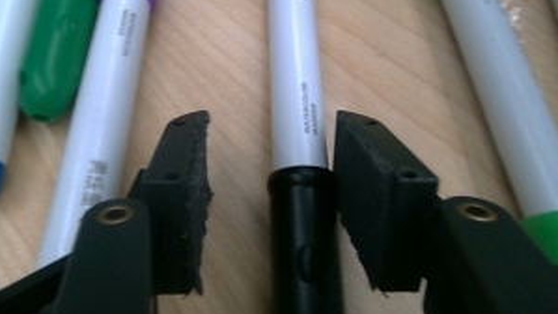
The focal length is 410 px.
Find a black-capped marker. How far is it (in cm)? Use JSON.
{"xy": [299, 105], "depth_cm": 11.0}
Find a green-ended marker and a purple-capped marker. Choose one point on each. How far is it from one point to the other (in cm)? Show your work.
Green-ended marker: pixel (523, 124), depth ≈ 11.0 cm
Purple-capped marker: pixel (112, 49), depth ≈ 11.0 cm
Offset in the image plane ≈ 11.4 cm
Depth offset = 11.0 - 11.0 = 0.0 cm
Total distance = √(offset in the image plane² + depth offset²) = √(11.4² + 0.0²) = 11.4 cm
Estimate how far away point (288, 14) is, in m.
0.125
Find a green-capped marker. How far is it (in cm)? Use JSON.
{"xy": [60, 43], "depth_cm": 11.0}
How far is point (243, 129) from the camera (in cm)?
11.9
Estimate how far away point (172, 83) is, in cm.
12.4
